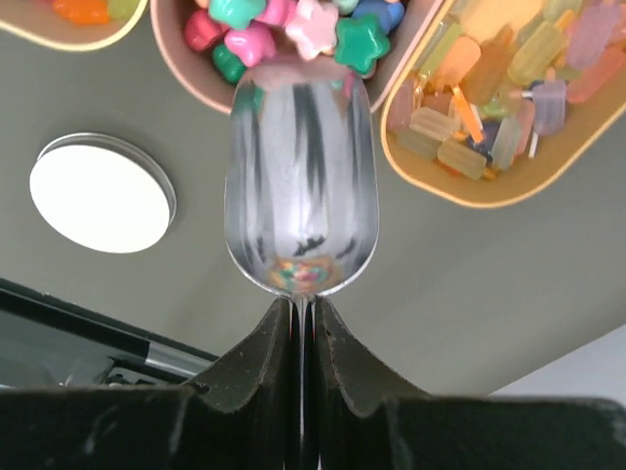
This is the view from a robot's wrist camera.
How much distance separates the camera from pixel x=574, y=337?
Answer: 389 mm
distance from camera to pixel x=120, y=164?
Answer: 244 mm
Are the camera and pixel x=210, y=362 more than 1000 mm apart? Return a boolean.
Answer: false
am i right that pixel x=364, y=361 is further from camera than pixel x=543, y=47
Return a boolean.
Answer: false
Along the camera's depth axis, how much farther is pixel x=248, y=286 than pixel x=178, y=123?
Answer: 91 mm
